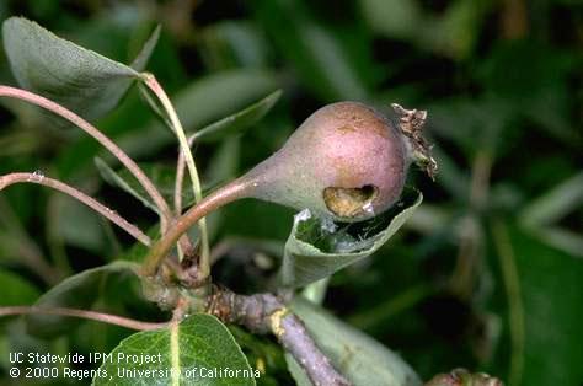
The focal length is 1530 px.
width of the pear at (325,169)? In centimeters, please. 1.9 cm or so.
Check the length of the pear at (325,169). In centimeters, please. Best guess, 5.2 cm.
